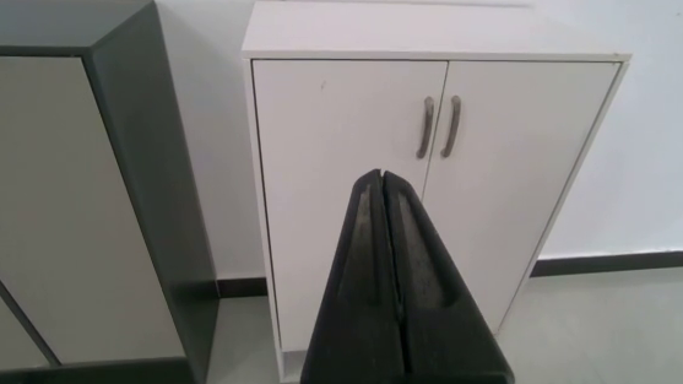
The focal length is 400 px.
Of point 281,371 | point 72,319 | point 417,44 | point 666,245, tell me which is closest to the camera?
point 417,44

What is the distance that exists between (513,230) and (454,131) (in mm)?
305

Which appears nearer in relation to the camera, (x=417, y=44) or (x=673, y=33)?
(x=417, y=44)

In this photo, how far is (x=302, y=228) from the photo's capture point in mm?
697

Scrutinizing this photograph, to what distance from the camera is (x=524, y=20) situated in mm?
726

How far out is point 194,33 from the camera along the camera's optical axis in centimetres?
78.0

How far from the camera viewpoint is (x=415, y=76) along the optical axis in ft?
1.841

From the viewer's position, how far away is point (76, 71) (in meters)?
0.510

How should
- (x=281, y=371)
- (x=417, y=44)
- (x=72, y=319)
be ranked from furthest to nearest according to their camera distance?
(x=281, y=371), (x=72, y=319), (x=417, y=44)

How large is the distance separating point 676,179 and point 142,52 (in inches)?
56.72

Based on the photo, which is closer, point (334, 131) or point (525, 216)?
point (334, 131)

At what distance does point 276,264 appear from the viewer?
0.741 meters

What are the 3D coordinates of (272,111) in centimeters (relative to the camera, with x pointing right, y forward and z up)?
(-9.5, 56.1, 11.2)

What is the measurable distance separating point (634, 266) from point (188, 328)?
4.810 ft

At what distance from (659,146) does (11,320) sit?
61.99 inches

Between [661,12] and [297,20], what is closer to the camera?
[297,20]

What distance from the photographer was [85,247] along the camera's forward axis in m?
0.670

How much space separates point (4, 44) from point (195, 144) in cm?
43.4

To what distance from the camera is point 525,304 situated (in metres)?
1.228

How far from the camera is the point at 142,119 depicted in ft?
2.186

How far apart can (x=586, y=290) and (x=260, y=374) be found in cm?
106.8

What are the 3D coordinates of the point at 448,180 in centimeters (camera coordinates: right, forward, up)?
(19.3, 72.0, 2.0)

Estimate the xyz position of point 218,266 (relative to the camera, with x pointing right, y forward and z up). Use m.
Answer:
(-0.350, 1.149, -0.215)
